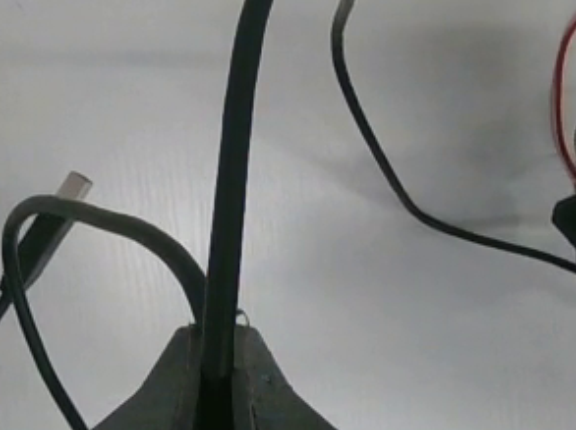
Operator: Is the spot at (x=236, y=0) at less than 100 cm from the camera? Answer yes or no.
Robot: yes
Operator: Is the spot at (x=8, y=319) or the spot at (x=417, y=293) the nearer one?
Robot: spot at (x=8, y=319)
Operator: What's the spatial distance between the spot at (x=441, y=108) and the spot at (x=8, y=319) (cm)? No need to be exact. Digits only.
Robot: 26
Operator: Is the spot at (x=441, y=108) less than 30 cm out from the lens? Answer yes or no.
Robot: no
